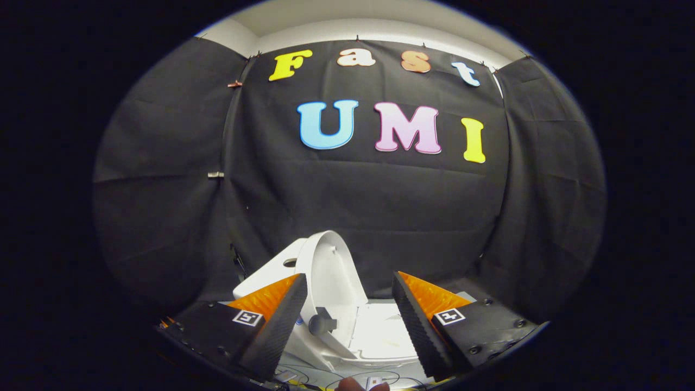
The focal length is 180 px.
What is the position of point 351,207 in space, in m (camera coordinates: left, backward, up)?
(0.005, -0.949, -0.057)

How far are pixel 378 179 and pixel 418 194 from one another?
0.776ft

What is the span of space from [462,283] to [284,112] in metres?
1.905

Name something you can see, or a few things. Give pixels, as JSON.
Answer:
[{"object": "raised toilet lid", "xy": [331, 266]}]

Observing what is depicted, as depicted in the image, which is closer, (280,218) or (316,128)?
(316,128)

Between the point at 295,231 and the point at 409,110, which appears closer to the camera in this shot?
the point at 409,110

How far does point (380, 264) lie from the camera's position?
1.016 m

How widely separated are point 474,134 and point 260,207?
1.407m

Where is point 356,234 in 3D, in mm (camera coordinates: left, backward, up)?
(-23, -985, -235)

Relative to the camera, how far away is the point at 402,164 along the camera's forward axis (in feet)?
2.861

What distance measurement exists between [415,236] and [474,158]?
640 mm

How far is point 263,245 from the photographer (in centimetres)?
105.7

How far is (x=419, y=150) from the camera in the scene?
84.9 centimetres

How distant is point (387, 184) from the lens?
0.900 meters

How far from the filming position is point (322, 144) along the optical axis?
0.884 metres

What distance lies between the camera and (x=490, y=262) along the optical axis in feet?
2.823

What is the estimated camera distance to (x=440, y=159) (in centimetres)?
84.3
